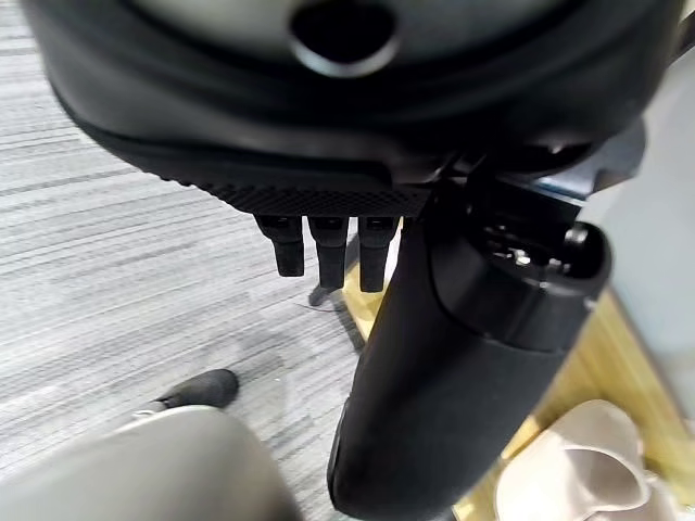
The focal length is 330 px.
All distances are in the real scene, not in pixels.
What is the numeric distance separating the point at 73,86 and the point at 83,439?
606mm

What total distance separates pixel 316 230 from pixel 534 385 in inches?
4.40

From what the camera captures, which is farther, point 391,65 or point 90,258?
point 90,258

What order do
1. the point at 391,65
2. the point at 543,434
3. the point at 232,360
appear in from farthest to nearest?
the point at 232,360, the point at 543,434, the point at 391,65

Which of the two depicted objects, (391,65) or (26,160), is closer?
(391,65)

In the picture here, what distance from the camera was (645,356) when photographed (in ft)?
1.348

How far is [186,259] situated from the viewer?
553mm

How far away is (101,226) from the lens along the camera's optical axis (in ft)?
1.716

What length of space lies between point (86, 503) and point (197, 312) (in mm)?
409

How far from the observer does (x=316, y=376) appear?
578mm

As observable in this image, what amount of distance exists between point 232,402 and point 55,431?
233 millimetres

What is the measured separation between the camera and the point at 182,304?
0.537m

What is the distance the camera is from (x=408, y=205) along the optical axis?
3.17 inches

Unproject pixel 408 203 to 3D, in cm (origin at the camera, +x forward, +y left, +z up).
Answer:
(8.0, -1.1, 1.7)

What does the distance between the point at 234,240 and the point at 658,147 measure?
1.989ft

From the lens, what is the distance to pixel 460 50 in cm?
4.2

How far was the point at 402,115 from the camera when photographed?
48 millimetres

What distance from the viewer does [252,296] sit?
574mm

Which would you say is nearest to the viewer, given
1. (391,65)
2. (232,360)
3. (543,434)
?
(391,65)

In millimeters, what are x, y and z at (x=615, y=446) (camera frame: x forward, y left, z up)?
(377, -289, -200)

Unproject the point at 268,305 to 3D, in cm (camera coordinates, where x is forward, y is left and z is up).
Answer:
(57.9, 16.7, -5.8)

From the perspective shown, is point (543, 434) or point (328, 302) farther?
point (328, 302)

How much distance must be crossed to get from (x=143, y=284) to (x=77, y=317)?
0.317 ft
